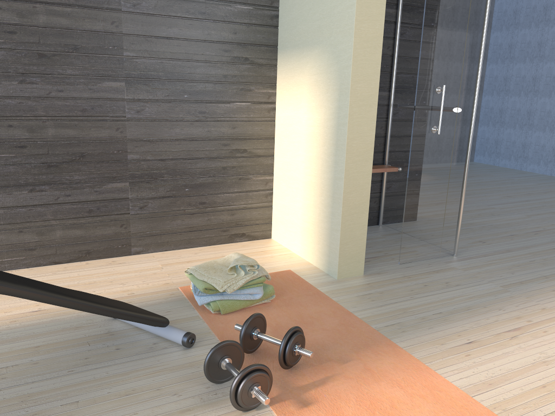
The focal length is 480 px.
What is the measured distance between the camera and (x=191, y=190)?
327 centimetres

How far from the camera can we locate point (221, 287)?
2.38 meters

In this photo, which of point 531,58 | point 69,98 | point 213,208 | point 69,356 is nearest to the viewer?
point 69,356

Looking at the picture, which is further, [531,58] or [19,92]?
[531,58]

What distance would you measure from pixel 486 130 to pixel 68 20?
711 cm

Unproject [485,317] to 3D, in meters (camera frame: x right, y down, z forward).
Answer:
(1.08, 0.56, 2.48)

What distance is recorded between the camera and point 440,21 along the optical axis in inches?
112

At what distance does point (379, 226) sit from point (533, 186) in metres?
3.25

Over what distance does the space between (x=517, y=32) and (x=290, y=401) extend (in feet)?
24.8

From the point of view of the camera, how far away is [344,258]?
2893mm

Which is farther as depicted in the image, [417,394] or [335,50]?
[335,50]

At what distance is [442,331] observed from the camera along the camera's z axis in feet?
7.59

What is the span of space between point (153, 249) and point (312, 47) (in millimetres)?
1674

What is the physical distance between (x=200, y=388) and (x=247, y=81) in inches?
84.1

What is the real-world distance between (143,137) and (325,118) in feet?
3.78

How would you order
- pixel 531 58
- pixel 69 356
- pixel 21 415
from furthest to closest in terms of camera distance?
pixel 531 58
pixel 69 356
pixel 21 415

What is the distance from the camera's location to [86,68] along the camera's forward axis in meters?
2.81

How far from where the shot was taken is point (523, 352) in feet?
7.04

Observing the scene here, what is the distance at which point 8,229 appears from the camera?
2.82m

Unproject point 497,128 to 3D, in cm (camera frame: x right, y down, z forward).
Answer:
(359, -131, 786)

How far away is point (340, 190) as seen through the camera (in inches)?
110

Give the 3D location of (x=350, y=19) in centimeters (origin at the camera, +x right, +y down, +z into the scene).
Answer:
(39, -102, 258)
